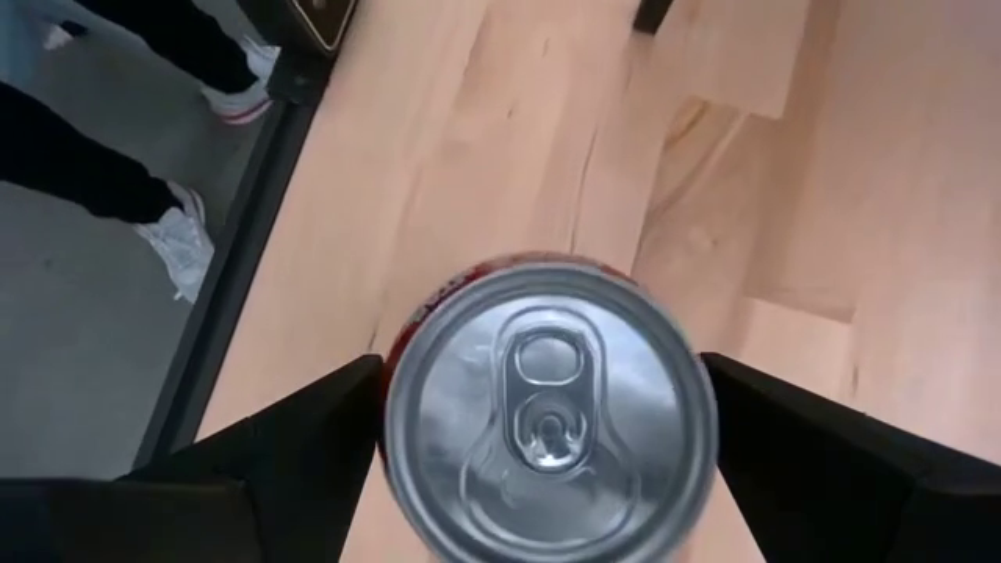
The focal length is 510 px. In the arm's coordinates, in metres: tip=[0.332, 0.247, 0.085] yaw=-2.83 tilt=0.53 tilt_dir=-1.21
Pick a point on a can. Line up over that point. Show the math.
Can: pixel (548, 446)
Spot straight below the gripper: (543, 370)
Offset right in the picture ≈ -0.001 m
Offset up in the picture ≈ -0.013 m
Picture right, in the arm's axes = (cos(yaw), sin(yaw)) = (cos(-2.83), sin(-2.83)) = (-0.952, -0.307)
Picture up, in the arm's axes = (-sin(yaw), cos(yaw)) = (0.307, -0.952)
Move = offset right · picture right + offset up · picture up = -0.001 · (-0.952, -0.307) + (-0.013) · (0.307, -0.952) = (-0.003, 0.013) m
Target = tip + move = (0.332, 0.247) + (-0.003, 0.013) = (0.329, 0.260) m
Distance to move = √((-0.003)² + 0.013²) = 0.013 m
Lined up before the move (within 0.02 m)? 0.013 < 0.02, so yes
